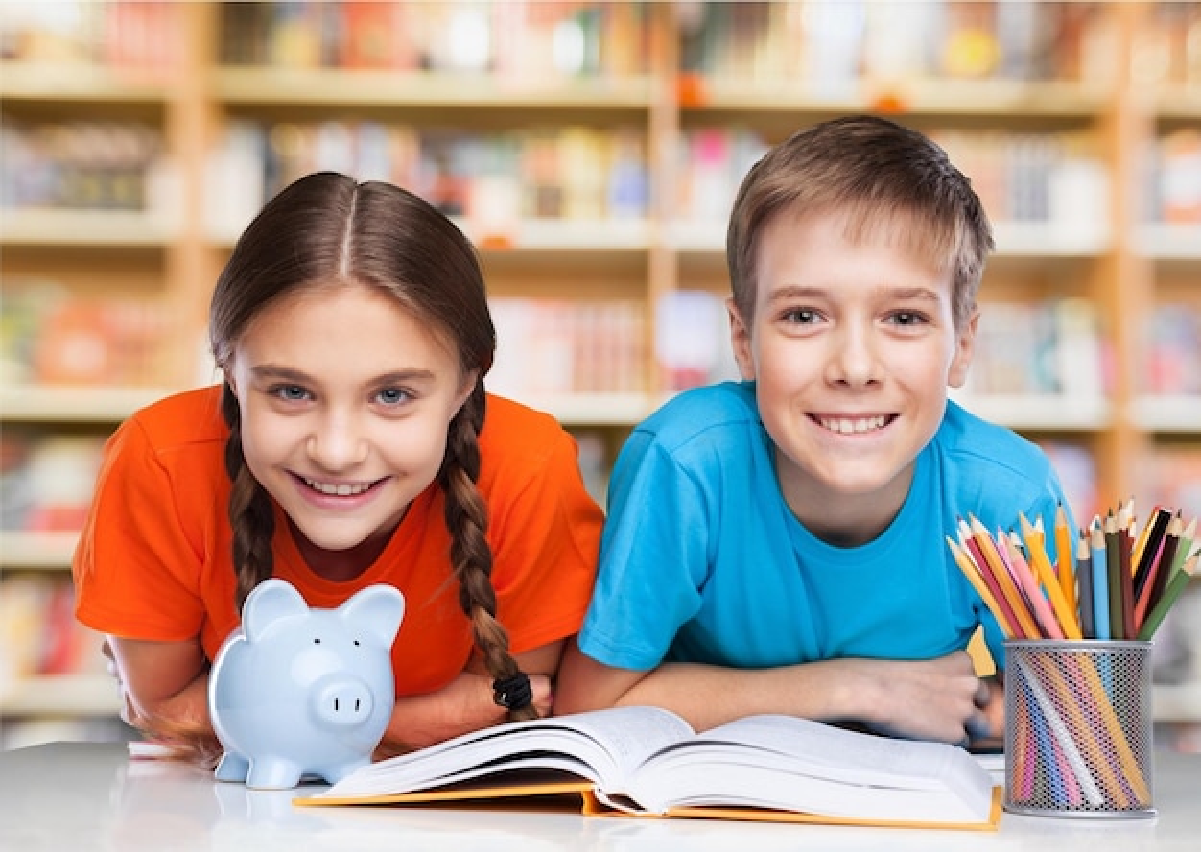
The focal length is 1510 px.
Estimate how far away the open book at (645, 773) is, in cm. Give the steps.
Edges: (294, 799), (996, 822)
True span across the view ≈ 37.8 cm
Apparent span = √((996 - 294)² + (822 - 799)²) = 702 px
Depth = focal length · true span / apparent span = 1510 · 37.8 / 702 = 81.3 cm
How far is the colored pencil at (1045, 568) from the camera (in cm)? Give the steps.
Edges: (1058, 506), (1080, 639)
True span across the view ≈ 7.5 cm
Apparent span = √((1080 - 1058)² + (639 - 506)²) = 135 px
Depth = focal length · true span / apparent span = 1510 · 7.5 / 135 = 83.9 cm
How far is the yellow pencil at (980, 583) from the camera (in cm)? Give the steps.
Edges: (948, 537), (1011, 633)
True span across the view ≈ 6.6 cm
Apparent span = √((1011 - 948)² + (633 - 537)²) = 115 px
Depth = focal length · true span / apparent span = 1510 · 6.6 / 115 = 86.7 cm
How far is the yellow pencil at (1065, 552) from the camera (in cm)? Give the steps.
Edges: (1058, 505), (1076, 611)
True span across the view ≈ 6.1 cm
Apparent span = √((1076 - 1058)² + (611 - 505)²) = 108 px
Depth = focal length · true span / apparent span = 1510 · 6.1 / 108 = 85.3 cm
